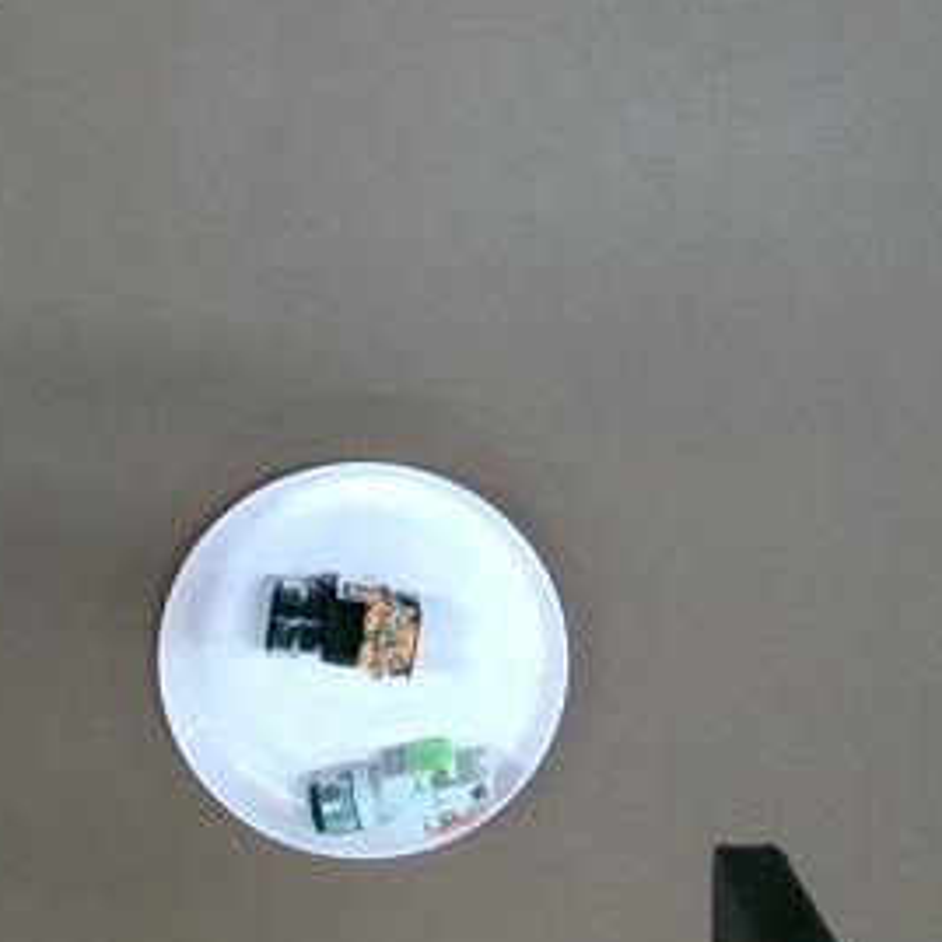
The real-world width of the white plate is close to 0.184 m.
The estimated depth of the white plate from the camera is 0.626 m.
